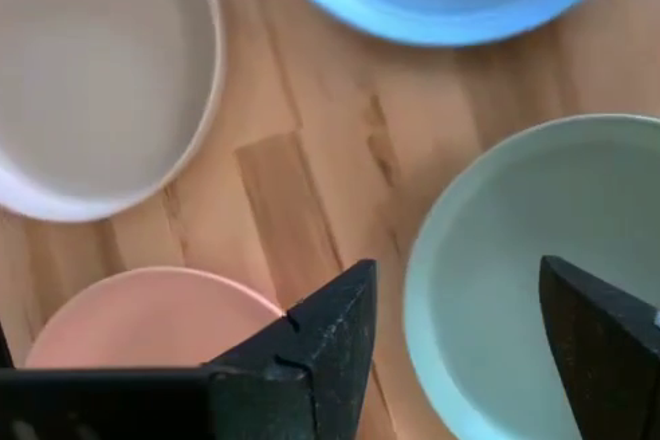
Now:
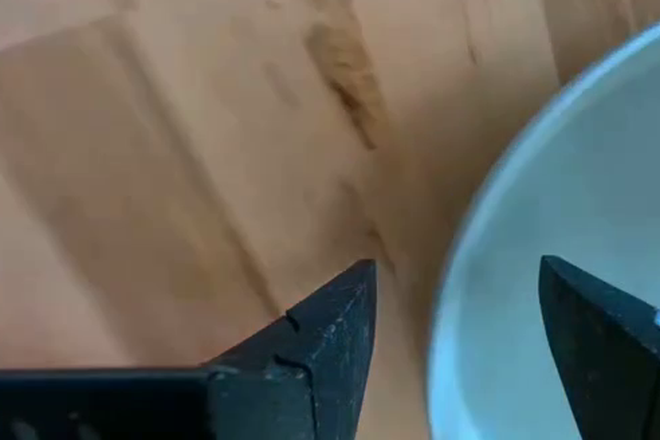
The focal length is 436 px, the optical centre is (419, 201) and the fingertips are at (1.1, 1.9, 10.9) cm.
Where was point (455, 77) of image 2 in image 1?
[433, 156]
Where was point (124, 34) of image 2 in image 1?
[297, 140]
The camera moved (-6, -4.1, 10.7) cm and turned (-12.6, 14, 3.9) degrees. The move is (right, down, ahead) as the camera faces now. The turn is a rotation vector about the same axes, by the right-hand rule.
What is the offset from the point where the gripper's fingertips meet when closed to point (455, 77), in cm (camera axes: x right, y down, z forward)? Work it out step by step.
Same point in image 1: (433, 156)
Lens distortion: small
Without the rotation = (433, 156) rotated by (12.6, -14, -3.9) degrees = (316, 55)
Parallax in x = 316 − 455 = -139 px
Pixels from centre = 316 − 419 = -103 px
Depth = (focal length × move right − pixels from centre × move ahead) ÷ parallax = (436 × (-6) − (-103) × 10.7) ÷ (-139) = (-2616 − (-1102.1)) ÷ (-139) = -1513.9 ÷ (-139) = 10.9 cm
Right of the camera = (x − centre x) × depth ÷ focal length = (455 − 419) × 10.9 ÷ 436 = 0.9 cm
Down from the camera = (y − centre y) × depth ÷ focal length = (77 − 201) × 10.9 ÷ 436 = -3.1 cm
Offset = (right, down, depth) − fingertips = (0.9, -3.1, 10.9) − (1.1, 1.9, 10.9) = (-0.2, -5.0, 0.0) cm
Between the fingers? no
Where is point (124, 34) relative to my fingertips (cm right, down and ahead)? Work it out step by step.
Same point in image 1: (297, 140)
Lens distortion: small
Without the rotation = (297, 140) rotated by (12.6, -14, -3.9) degrees = (150, 38)
Parallax in x = 150 − 124 = 26 px
Pixels from centre = 150 − 419 = -269 px
Depth = (focal length × move right − pixels from centre × move ahead) ÷ parallax = (436 × (-6) − (-269) × 10.7) ÷ 26 = (-2616 − (-2878.3)) ÷ 26 = 262.3 ÷ 26 = 10.1 cm
Right of the camera ≈ -7.0 cm
Down from the camera ≈ -3.9 cm
Offset = (right, down, depth) − fingertips = (-7.0, -3.9, 10.1) − (1.1, 1.9, 10.9) = (-8.1, -5.8, -0.8) cm
Between the fingers? no
